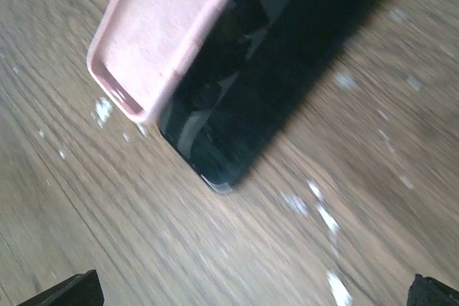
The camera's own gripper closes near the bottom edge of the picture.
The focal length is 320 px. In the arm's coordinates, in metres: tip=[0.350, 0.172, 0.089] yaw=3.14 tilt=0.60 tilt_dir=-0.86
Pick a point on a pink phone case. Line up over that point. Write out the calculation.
Pink phone case: at (152, 32)
Spot straight below the gripper: (319, 248)
Gap right in the image ≈ -0.108 m
Gap up in the image ≈ 0.132 m
Image right, in the arm's axes = (cos(yaw), sin(yaw)) = (cos(3.14), sin(3.14)) = (-1.000, 0.002)
Image up, in the arm's axes = (-sin(yaw), cos(yaw)) = (-0.002, -1.000)
Move = gap right × image right + gap up × image up = -0.108 × (-1.000, 0.002) + 0.132 × (-0.002, -1.000) = (0.108, -0.132) m
New position = tip + move = (0.350, 0.172) + (0.108, -0.132) = (0.458, 0.040) m
Distance to move = √(0.108² + (-0.132)²) = 0.171 m
Lined up before the move (within 0.02 m)? 0.171 ≥ 0.02, so no
